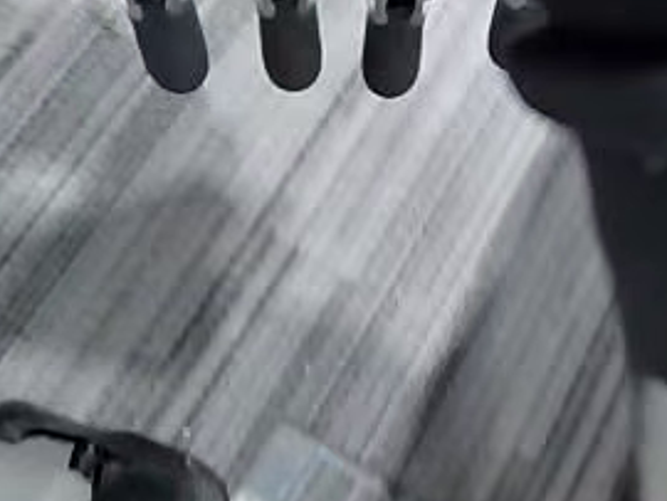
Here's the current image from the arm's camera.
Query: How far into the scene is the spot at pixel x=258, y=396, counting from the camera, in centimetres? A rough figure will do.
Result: 56 cm
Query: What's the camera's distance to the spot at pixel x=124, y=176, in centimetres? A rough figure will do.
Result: 55 cm
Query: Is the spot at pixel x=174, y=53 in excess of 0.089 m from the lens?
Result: Yes
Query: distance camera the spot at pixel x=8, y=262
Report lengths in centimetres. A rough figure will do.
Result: 54 cm
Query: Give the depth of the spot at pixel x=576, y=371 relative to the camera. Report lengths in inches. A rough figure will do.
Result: 24 in
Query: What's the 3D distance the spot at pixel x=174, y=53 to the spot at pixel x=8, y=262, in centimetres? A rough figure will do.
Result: 42 cm
